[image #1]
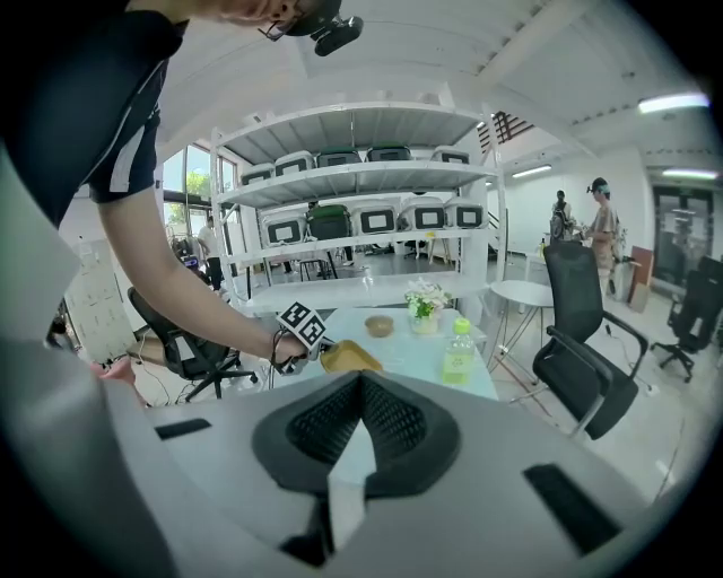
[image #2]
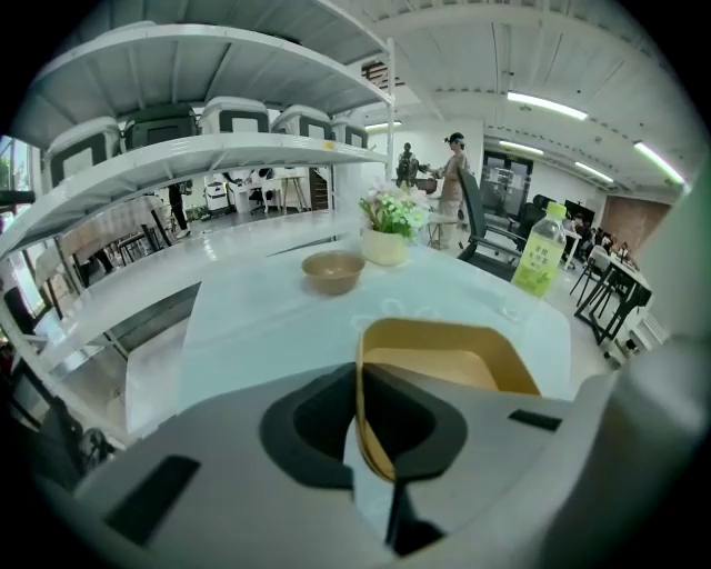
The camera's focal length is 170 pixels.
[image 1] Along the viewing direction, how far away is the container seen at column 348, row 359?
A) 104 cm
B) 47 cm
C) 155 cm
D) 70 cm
B
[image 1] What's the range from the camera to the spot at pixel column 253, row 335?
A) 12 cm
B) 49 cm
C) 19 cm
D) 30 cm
D
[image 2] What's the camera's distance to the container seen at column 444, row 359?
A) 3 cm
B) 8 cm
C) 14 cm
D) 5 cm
C
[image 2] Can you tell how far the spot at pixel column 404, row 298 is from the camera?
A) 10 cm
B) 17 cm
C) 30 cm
C
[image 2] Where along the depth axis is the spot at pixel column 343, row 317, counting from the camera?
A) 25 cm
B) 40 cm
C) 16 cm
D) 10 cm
A
